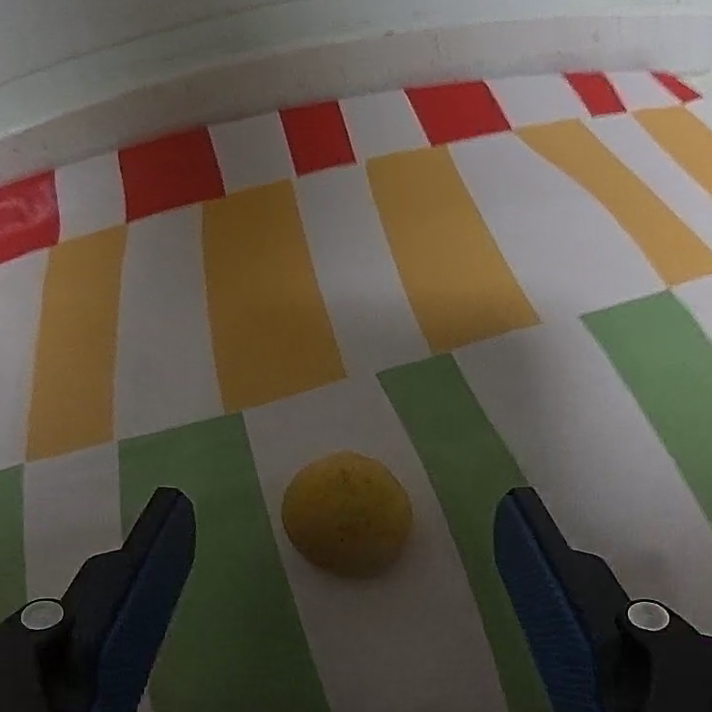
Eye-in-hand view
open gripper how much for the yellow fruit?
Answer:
~1.2 inches
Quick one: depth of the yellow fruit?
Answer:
~4.8 inches
